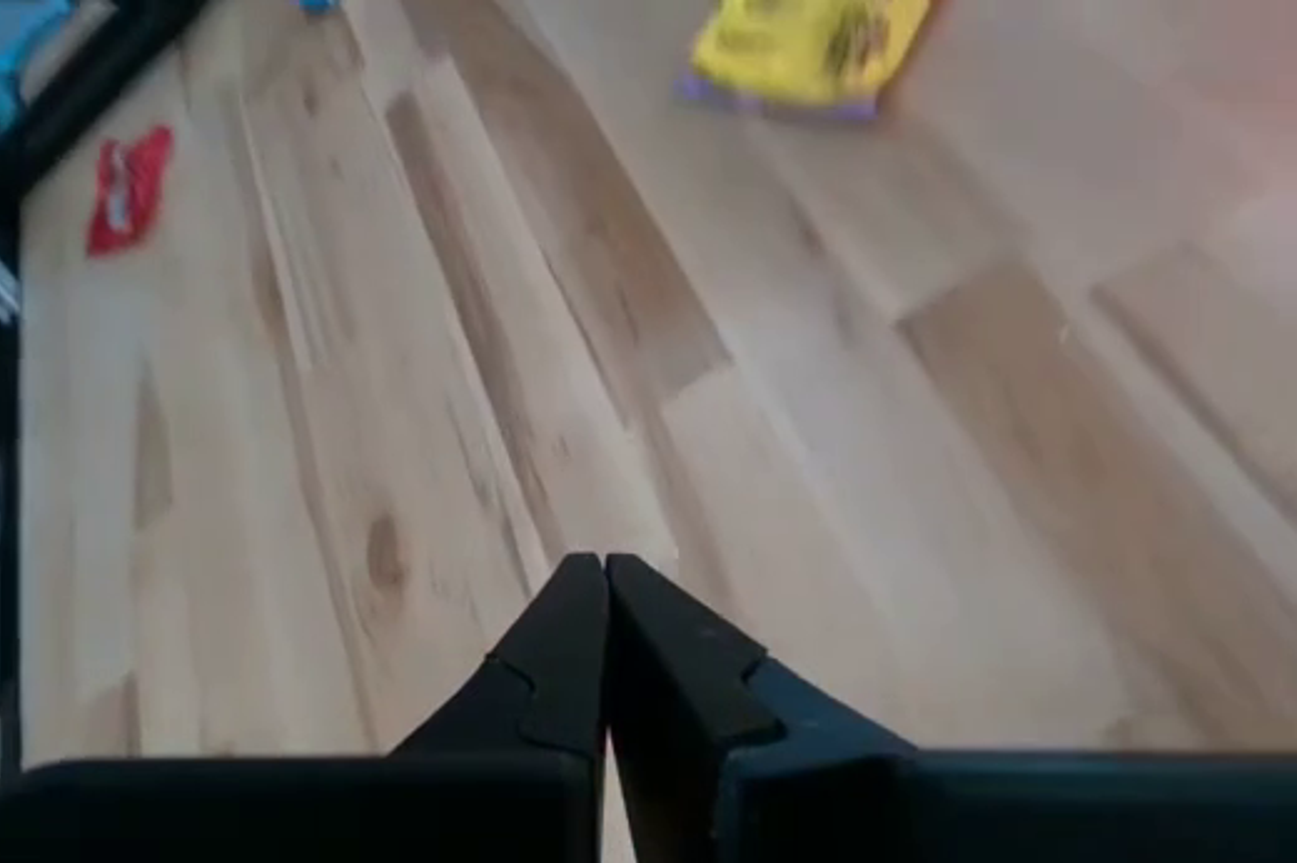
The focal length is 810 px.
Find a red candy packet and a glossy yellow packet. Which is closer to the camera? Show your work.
Red candy packet: pixel (133, 163), depth ≈ 52.3 cm
Glossy yellow packet: pixel (786, 51), depth ≈ 28.0 cm
Compare the depths: 28.0 < 52.3
Closer: glossy yellow packet
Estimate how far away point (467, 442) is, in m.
0.315
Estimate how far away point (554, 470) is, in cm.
28.9
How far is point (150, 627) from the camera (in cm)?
38.4
